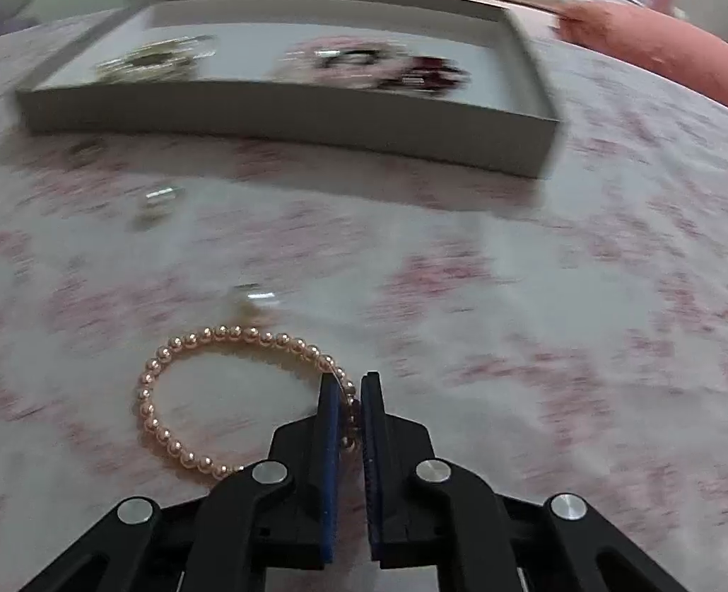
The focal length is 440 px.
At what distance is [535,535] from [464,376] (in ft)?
0.235

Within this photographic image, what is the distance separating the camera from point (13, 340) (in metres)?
0.128

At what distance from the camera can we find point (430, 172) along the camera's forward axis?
0.648 feet

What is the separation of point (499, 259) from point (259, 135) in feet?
0.422

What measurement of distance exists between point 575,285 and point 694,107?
34.2 cm

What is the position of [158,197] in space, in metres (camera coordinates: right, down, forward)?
(-0.091, -0.043, 0.174)

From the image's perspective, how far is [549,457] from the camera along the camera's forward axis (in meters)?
0.120

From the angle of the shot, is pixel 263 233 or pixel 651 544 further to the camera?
pixel 263 233

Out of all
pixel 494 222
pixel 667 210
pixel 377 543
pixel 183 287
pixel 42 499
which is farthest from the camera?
pixel 667 210

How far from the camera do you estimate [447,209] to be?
0.183 meters

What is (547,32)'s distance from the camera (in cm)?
121.0

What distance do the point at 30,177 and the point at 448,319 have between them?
0.230 meters

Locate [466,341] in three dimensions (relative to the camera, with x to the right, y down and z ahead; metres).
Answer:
(0.034, 0.015, 0.144)

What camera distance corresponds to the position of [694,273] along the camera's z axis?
172 millimetres

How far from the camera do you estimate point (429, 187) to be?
19.1cm

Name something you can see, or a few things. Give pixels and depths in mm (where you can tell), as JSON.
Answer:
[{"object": "tray", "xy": [281, 123], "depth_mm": 194}, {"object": "pink pearl bracelet", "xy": [210, 392]}, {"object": "pearl earring", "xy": [253, 303], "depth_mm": 148}]

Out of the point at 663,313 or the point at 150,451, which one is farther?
the point at 663,313

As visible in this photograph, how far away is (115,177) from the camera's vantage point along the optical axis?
0.606 ft
